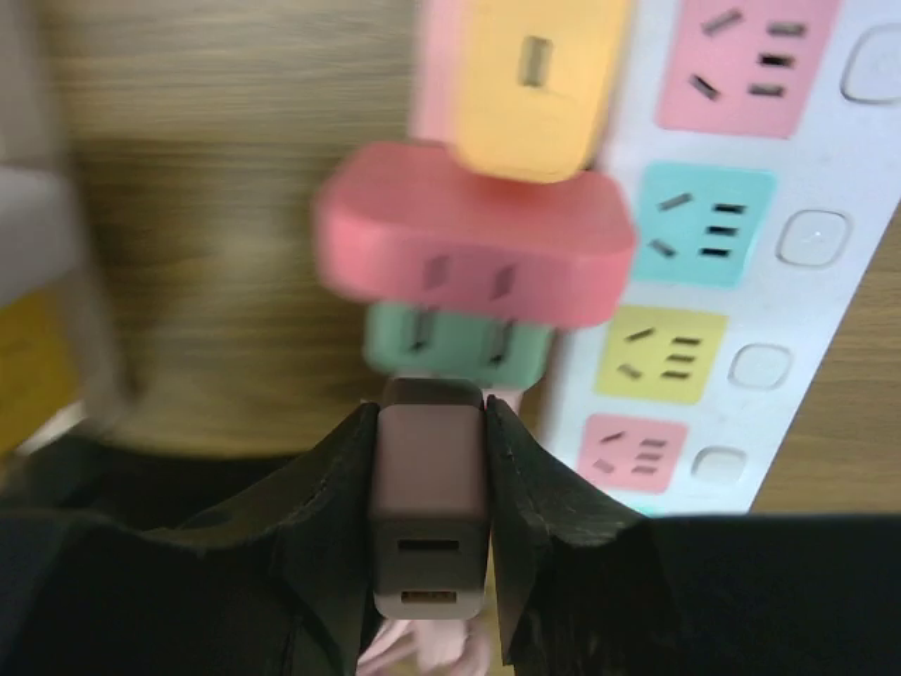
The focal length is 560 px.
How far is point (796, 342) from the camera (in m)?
0.16
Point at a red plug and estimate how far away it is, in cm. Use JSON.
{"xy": [472, 233], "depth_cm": 10.0}
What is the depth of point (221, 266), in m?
0.21
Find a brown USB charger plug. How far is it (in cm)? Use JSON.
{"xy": [431, 507], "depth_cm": 10.7}
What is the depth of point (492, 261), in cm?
10.0
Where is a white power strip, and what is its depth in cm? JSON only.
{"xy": [732, 211], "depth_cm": 14.0}
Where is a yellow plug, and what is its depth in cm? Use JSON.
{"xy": [542, 78], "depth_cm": 10.2}
